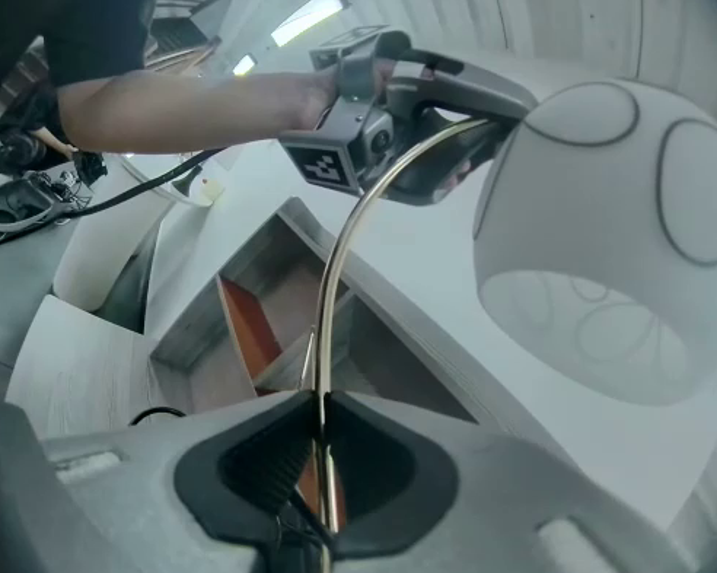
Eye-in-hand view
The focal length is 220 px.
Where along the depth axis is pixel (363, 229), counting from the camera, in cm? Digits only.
54.1
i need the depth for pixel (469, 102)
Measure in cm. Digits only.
11.9
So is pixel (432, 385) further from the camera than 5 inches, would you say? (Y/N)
Y
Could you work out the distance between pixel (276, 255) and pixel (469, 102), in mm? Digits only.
505
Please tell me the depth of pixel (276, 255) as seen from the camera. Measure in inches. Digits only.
20.9
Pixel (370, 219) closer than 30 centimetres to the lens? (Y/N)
N
